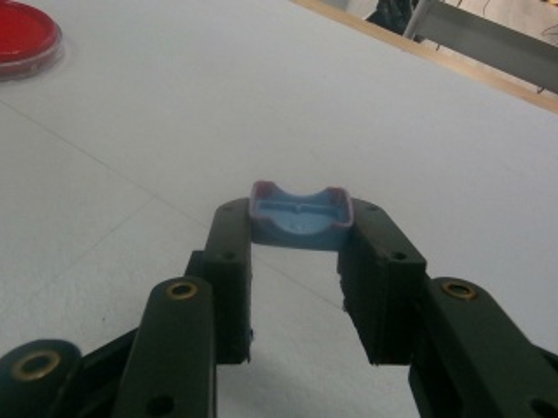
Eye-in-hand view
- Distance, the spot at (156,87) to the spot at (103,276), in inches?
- approximately 5.4 inches
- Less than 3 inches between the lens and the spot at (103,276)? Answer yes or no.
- no
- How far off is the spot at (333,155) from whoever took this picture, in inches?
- approximately 9.1 inches
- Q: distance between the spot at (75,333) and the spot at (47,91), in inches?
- approximately 5.9 inches
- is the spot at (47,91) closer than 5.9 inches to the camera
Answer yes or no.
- no
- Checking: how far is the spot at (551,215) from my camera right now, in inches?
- approximately 9.6 inches
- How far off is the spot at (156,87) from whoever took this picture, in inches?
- approximately 9.3 inches
